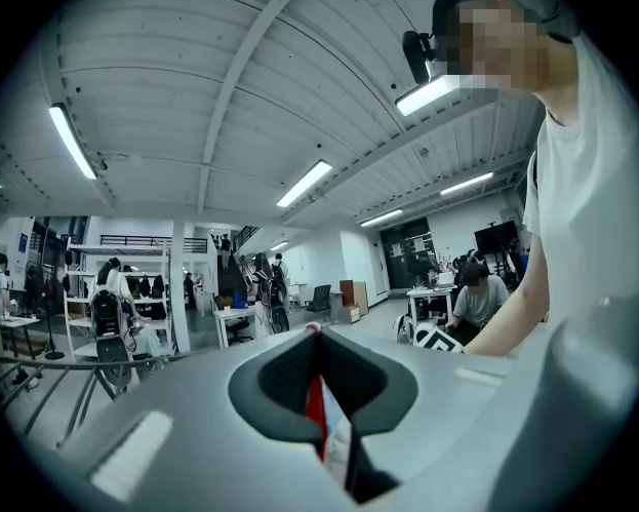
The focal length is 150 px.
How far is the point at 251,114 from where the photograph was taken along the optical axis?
1198 mm

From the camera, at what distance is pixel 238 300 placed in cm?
249.5

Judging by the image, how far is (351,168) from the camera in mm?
2319

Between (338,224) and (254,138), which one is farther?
(338,224)

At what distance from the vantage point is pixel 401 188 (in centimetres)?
317.8

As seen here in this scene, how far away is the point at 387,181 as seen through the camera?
287.3 centimetres

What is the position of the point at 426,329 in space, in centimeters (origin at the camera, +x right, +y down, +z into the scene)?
(126.3, 88.2, 153.4)

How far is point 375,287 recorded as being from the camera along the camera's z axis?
4.971 metres

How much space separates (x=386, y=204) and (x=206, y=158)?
13.323ft

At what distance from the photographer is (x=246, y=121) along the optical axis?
4.164 feet

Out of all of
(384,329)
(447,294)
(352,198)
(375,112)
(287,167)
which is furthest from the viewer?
(352,198)

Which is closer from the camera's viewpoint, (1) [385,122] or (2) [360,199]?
(1) [385,122]

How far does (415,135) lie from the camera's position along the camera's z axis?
4.959ft

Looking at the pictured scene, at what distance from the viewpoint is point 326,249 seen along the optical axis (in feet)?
15.126

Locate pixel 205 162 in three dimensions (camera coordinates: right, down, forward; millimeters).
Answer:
(-1429, -1171, 1484)

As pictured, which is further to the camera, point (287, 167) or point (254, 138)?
point (287, 167)

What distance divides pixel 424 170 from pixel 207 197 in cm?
431.0

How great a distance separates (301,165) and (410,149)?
1776 mm

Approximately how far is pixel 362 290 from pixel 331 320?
115.5 centimetres

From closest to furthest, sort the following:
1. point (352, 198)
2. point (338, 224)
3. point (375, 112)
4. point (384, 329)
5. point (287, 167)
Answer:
1. point (375, 112)
2. point (287, 167)
3. point (384, 329)
4. point (352, 198)
5. point (338, 224)

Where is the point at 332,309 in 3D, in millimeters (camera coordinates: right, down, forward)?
(336, 1348, 3776)

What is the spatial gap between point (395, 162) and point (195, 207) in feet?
13.247

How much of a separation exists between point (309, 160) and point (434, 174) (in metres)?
2.666
